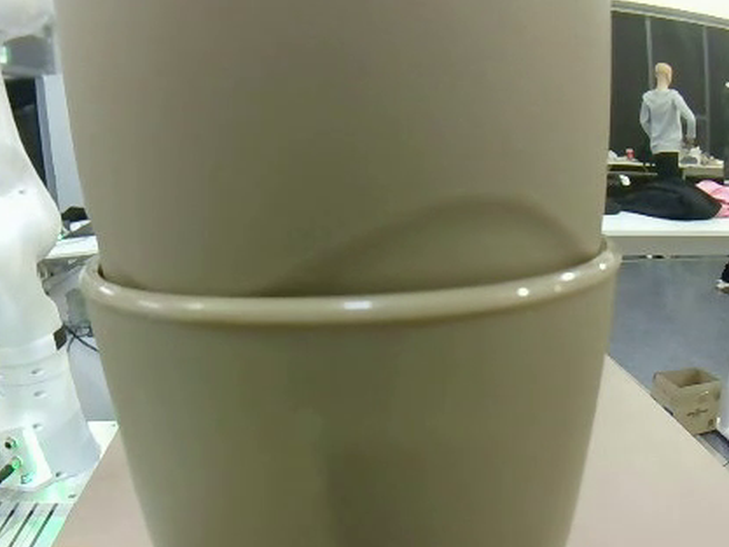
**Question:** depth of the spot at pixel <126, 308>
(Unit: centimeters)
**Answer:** 7.1cm

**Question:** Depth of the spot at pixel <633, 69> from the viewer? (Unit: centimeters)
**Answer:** 629.4cm

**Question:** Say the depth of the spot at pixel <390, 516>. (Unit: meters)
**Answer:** 0.072m

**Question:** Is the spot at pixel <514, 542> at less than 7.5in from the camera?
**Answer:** yes

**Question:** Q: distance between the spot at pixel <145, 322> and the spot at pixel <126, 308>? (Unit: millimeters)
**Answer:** 3mm

